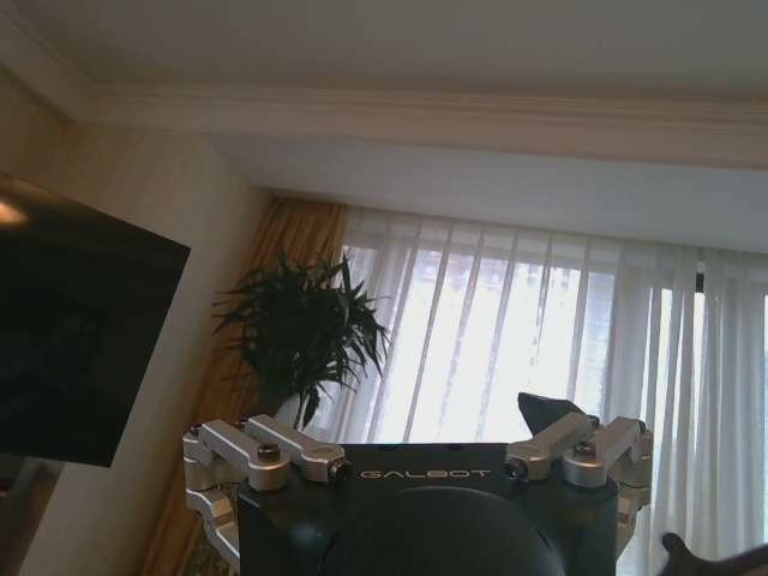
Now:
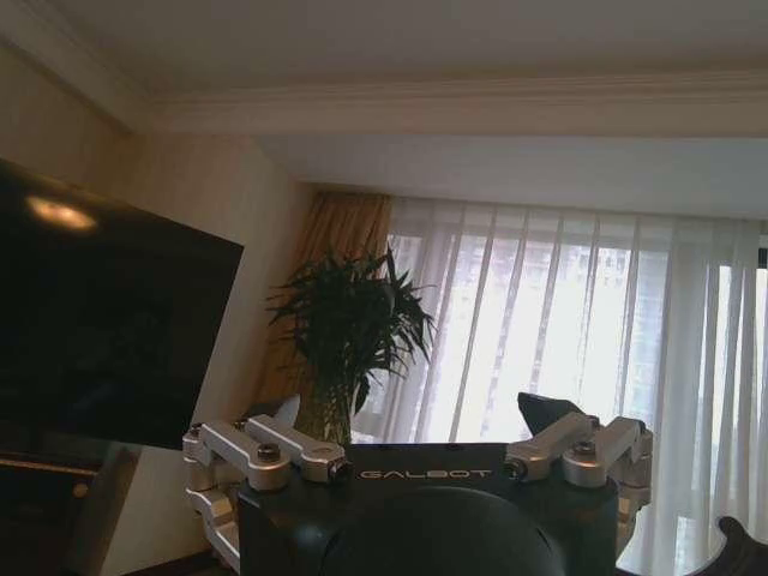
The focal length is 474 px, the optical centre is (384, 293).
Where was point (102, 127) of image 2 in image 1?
[37, 113]
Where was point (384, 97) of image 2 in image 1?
[346, 104]
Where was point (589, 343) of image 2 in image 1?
[540, 360]
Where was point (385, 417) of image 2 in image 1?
[334, 432]
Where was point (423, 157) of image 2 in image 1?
[382, 167]
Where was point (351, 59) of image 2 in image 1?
[313, 62]
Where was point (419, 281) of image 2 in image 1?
[373, 292]
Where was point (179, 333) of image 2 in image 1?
[113, 338]
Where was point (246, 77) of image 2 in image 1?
[202, 72]
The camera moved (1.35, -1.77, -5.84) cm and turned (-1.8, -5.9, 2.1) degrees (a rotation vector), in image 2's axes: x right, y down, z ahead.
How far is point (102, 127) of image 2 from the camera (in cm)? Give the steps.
In image 1: (37, 113)
Lens distortion: small
Without the rotation = (37, 113) rotated by (1.8, 5.9, -2.1) degrees = (97, 120)
Disparity in y = 120 - 127 = -7 px, too small to triangulate
Depth ~ 258.7 cm
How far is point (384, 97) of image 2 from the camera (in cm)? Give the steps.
In image 1: (346, 104)
Lens distortion: small
Without the rotation = (346, 104) rotated by (1.8, 5.9, -2.1) degrees = (387, 88)
Disparity in y = 88 - 97 = -9 px, too small to triangulate
Depth ~ 215.1 cm
